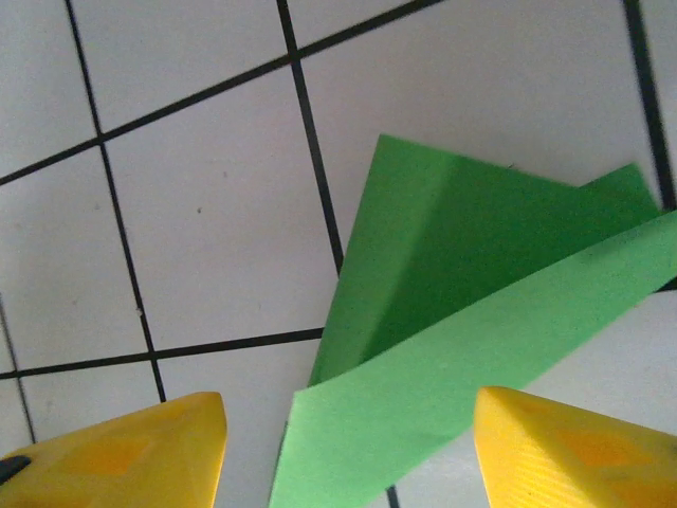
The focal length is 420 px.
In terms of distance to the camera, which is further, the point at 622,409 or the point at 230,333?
the point at 230,333

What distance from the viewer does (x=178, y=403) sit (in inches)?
3.30

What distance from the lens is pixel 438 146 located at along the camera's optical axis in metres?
0.135

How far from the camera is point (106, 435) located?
0.235 feet

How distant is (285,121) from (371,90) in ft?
0.111

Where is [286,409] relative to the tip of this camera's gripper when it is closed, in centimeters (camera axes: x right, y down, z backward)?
(-2.3, 2.6, -7.4)

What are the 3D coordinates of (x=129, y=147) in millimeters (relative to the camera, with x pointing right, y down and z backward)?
(-91, -48, -180)

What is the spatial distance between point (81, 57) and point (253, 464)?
0.635 ft

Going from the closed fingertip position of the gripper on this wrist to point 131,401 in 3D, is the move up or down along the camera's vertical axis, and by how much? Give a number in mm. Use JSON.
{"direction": "down", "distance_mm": 34}

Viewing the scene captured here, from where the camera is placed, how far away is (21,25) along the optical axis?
195mm

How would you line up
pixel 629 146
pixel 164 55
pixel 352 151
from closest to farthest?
pixel 629 146 → pixel 352 151 → pixel 164 55

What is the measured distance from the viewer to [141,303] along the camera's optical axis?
0.188 metres

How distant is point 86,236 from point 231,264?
8.2 cm

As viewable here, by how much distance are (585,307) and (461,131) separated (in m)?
0.065

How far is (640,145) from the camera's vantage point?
0.379ft

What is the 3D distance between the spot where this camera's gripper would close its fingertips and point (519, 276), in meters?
0.070

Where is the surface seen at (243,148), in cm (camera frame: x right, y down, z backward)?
(-3.6, -4.2, -16.0)

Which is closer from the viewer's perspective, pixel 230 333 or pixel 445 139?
pixel 445 139

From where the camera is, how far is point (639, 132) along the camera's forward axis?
0.115 metres

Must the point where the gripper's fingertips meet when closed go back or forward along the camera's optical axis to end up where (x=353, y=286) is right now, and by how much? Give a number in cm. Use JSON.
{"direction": "forward", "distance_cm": 5.5}

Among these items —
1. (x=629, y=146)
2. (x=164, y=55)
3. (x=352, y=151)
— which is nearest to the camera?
(x=629, y=146)

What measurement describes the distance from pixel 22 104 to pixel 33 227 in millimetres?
60

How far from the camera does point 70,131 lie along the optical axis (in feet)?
0.630

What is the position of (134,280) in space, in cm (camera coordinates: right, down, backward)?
(-9.2, 1.0, -18.8)

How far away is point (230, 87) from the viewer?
0.523 feet

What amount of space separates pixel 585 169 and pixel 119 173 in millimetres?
181

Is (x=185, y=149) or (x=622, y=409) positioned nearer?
(x=622, y=409)
